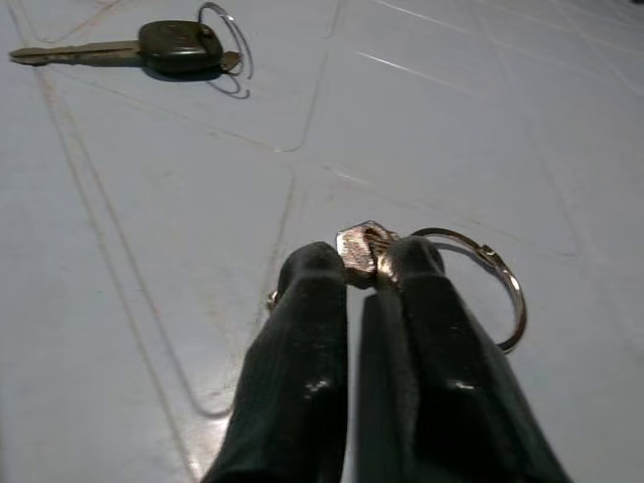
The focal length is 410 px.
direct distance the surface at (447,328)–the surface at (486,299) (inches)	2.3
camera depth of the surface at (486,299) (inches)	4.6
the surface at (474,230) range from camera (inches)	5.4
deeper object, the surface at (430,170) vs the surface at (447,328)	surface at (430,170)
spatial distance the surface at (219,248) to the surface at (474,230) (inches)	3.3
